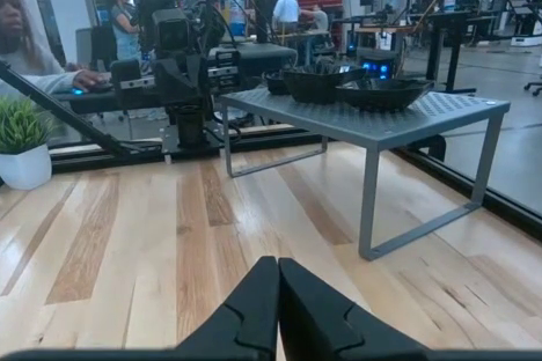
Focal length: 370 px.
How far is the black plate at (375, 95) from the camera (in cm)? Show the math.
Real span ≈ 9.1 cm
Opposite edges: (338, 95), (422, 95)
Span in pixels = 422 - 338 = 84 px
Distance from the camera = focal length * real span / span in pixels = 370 * 9.1 / 84 = 40.1 cm
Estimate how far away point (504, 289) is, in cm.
34.7
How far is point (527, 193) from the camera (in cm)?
231.7
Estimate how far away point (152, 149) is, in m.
0.743
